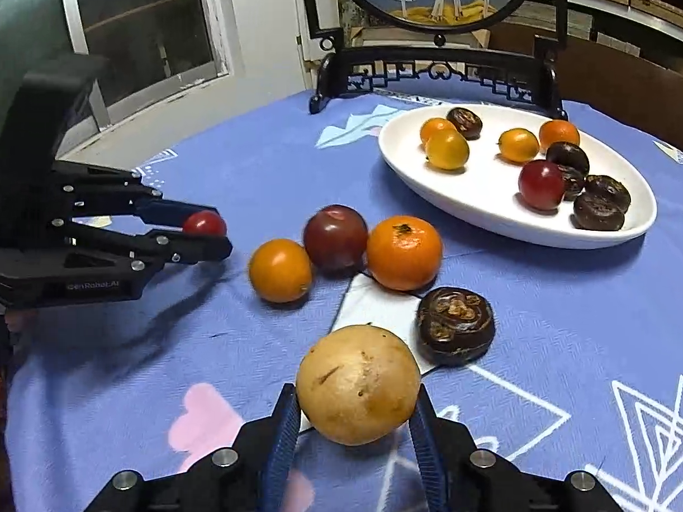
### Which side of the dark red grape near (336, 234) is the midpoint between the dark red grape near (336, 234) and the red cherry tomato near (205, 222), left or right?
left

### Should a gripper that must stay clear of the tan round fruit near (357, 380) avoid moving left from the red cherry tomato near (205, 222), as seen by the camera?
no

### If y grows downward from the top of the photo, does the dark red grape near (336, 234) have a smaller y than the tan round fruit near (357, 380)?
yes

